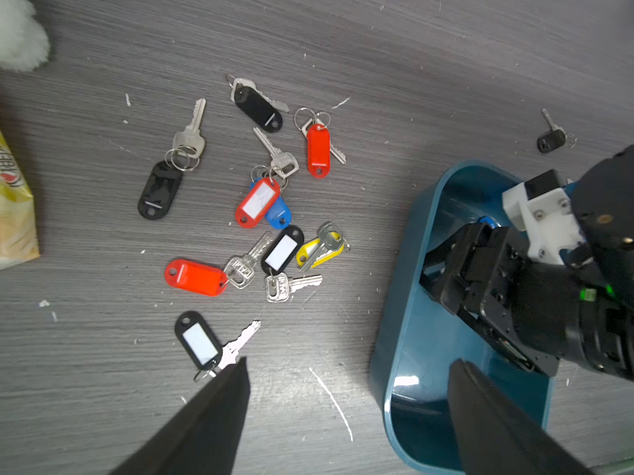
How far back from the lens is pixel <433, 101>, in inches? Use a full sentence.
From the lens, pixel <433, 101> is about 11.7 inches away.
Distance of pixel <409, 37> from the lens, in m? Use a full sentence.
The camera sees pixel <409, 37> at a depth of 0.297 metres.
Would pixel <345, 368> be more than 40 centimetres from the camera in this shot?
no
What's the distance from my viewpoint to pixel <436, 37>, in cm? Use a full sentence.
In camera coordinates, pixel <436, 37> has a depth of 30.5 centimetres.
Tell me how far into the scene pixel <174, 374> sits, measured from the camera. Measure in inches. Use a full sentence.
The z-distance from the camera to pixel <174, 374> is 9.1 inches.
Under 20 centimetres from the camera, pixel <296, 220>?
no
